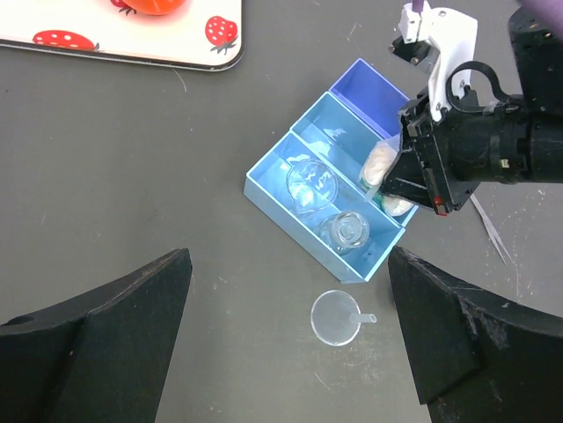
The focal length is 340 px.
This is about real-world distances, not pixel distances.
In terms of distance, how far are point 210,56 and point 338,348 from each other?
40.9 centimetres

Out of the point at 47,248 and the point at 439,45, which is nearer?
the point at 439,45

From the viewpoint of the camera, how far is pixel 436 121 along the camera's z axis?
10.16 inches

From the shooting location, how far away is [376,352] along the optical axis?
40.9 cm

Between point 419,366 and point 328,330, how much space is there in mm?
303

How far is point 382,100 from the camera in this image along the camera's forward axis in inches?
18.28

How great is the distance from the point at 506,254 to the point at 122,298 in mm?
537

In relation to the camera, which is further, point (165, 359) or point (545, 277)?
point (545, 277)

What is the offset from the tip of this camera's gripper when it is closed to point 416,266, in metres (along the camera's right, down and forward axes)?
(0.044, 0.000, -0.032)

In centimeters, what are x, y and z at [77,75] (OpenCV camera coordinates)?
(-25.8, -16.9, 42.1)

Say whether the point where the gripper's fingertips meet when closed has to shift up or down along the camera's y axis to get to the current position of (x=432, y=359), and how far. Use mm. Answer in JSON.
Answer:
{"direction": "down", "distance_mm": 25}

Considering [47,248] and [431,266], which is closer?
[431,266]

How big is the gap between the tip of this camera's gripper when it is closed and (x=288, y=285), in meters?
0.268

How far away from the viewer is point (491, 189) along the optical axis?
0.514 m

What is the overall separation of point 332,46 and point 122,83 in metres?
0.305

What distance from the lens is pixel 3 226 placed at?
358mm

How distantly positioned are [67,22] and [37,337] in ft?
1.662

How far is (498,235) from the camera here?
19.28 inches

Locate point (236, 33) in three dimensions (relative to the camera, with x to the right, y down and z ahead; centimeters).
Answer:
(-7.0, -25.1, 48.0)

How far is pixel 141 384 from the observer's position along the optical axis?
0.332 ft

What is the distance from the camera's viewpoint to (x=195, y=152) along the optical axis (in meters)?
0.428

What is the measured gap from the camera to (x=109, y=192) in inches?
15.40

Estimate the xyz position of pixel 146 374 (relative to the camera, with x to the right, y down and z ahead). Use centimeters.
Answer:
(-4.3, 5.0, 10.4)

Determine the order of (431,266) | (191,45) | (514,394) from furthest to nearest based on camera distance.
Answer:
(191,45), (431,266), (514,394)

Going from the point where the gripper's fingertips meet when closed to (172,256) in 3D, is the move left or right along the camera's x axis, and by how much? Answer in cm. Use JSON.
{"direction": "left", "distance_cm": 4.4}

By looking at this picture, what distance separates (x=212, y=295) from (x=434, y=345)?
0.316 m

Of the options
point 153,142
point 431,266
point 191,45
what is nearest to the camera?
point 431,266
